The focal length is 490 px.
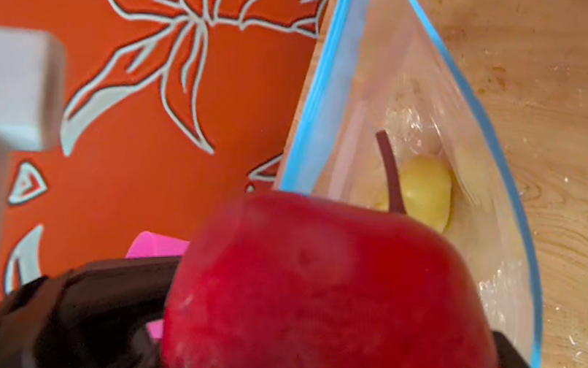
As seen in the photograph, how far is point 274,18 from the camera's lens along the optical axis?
2.140ft

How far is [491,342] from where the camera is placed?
0.083m

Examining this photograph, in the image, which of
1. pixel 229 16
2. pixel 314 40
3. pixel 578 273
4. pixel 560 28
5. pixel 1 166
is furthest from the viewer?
pixel 314 40

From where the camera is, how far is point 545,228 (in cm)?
34.4

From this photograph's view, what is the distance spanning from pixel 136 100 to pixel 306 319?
0.553m

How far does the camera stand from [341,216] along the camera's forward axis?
0.086m

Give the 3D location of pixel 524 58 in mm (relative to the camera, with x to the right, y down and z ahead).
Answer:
(188, -96, 376)

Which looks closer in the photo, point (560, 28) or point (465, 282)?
point (465, 282)

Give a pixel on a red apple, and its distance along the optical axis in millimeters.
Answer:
[314, 306], 77 millimeters

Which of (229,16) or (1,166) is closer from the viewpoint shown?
(1,166)

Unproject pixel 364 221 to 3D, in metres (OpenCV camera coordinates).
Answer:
(0.012, 0.005, 0.085)

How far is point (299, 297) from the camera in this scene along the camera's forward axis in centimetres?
7.7

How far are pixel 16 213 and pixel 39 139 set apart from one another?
46.6cm

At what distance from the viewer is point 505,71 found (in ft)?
1.275

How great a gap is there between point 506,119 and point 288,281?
0.354 m

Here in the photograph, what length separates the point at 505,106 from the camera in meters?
0.384

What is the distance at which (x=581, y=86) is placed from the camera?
33.5 cm

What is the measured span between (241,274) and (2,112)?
9.0 centimetres
